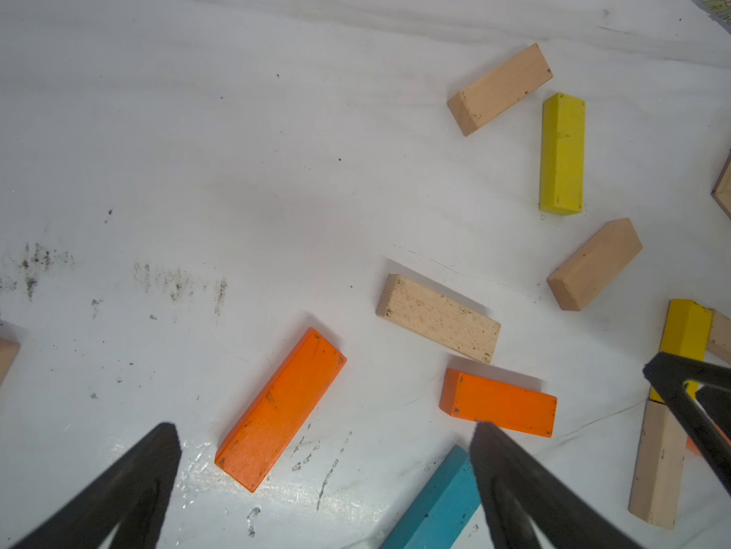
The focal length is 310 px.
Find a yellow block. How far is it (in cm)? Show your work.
Pixel: (564, 107)
Edges: (560, 214), (564, 94)
Size in pixels = sqrt((564 - 560)^2 + (214 - 94)^2) = 120 px
Actual size ≈ 9.1 cm
Distance = focal length * actual size / size in pixels = 310 * 9.1 / 120 = 23.5 cm
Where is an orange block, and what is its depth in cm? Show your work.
Pixel: (256, 443)
Edges: (259, 394), (301, 424)
Size in pixels = sqrt((301 - 259)^2 + (424 - 394)^2) = 52 px
Actual size ≈ 3.0 cm
Distance = focal length * actual size / size in pixels = 310 * 3.0 / 52 = 17.9 cm
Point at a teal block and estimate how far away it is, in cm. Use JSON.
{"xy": [429, 527], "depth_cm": 19.8}
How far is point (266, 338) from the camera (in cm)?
19.5
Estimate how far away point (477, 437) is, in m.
0.09
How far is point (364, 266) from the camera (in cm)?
21.3
